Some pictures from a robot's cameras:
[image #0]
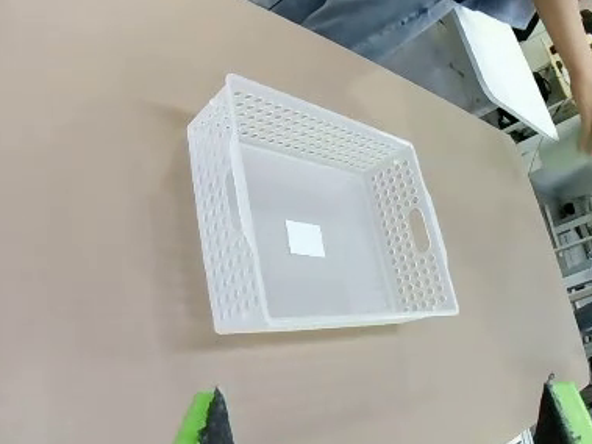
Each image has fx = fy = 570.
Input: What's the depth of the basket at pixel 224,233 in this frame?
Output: Close to 44 centimetres.
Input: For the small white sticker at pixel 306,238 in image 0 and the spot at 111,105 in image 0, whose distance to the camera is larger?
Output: My answer is the small white sticker at pixel 306,238 in image 0.
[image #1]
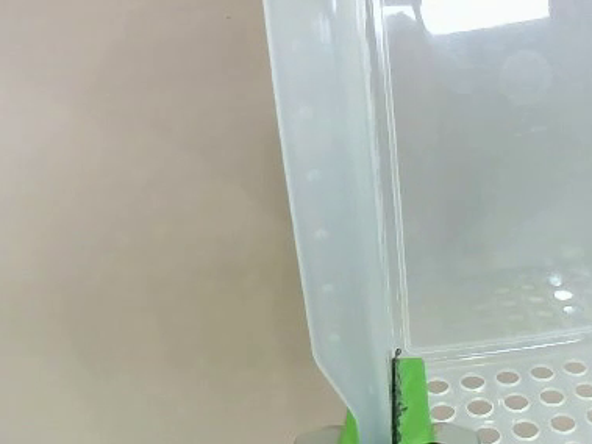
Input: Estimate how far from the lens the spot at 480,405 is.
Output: Its depth is about 19 centimetres.
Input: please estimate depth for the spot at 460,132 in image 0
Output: 98 centimetres.
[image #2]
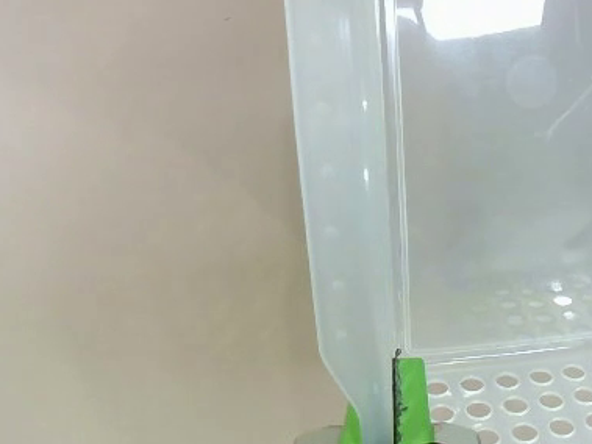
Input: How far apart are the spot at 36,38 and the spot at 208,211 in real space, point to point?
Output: ~9 centimetres
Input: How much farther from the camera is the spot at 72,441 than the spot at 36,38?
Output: 7 centimetres behind.
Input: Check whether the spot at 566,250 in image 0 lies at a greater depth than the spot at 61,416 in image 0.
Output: yes
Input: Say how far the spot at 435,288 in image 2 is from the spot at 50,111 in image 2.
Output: Approximately 16 centimetres.
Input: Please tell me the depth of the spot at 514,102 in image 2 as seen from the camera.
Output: The spot at 514,102 in image 2 sits about 18 centimetres away.
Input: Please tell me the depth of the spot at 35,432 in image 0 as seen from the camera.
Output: I'd say 32 centimetres.
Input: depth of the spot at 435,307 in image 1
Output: Roughly 21 centimetres.
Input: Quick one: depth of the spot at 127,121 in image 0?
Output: Looks like 47 centimetres.
